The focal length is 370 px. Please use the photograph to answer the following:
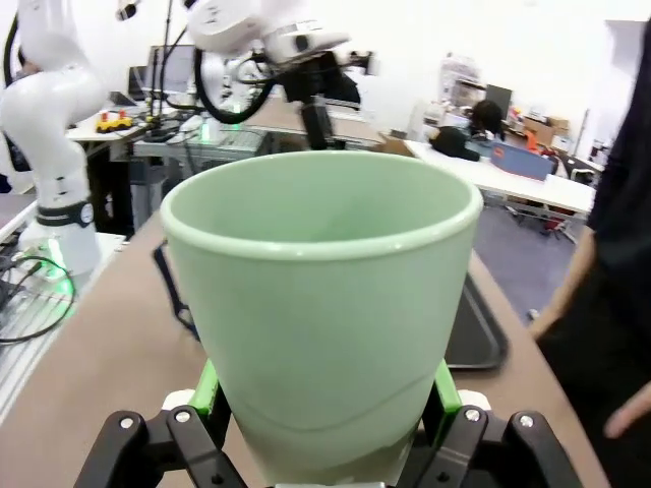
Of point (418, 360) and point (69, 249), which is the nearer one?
point (418, 360)

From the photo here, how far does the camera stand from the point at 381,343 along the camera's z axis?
70 millimetres

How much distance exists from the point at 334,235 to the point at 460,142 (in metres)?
1.50

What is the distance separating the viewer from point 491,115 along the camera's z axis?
1.86 meters

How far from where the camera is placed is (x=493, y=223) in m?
3.29

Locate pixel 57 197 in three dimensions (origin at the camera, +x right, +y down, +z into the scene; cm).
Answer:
(-48.9, -10.0, 53.7)

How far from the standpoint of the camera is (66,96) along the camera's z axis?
1.554ft

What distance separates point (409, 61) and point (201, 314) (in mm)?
5055

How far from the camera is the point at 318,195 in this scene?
126 millimetres

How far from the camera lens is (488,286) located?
0.56 meters

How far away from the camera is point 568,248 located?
3.05 metres

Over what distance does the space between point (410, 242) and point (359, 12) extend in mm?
4829

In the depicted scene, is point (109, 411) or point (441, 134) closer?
point (109, 411)

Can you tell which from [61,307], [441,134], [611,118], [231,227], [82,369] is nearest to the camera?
[231,227]

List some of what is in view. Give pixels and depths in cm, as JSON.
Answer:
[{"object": "tumbler", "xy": [326, 295], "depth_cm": 6.2}]

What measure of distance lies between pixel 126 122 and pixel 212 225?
1862 millimetres

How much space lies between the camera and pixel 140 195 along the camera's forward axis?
5.796 ft

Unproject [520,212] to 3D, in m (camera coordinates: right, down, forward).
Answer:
(2.169, -0.443, 3.709)
